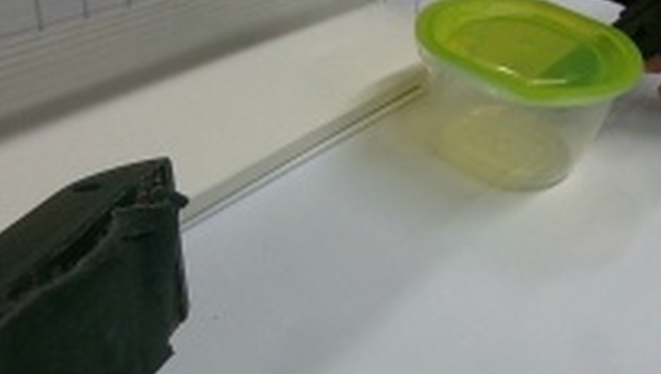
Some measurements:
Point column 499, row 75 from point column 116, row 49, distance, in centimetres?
Roughly 19.5 cm
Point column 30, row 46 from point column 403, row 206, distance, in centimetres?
Roughly 20.1 cm
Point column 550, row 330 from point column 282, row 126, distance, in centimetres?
Roughly 15.0 cm
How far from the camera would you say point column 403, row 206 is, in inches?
Roughly 11.9 in
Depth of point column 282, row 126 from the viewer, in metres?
Roughly 0.323 m
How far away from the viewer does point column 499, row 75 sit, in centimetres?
Roughly 29.2 cm
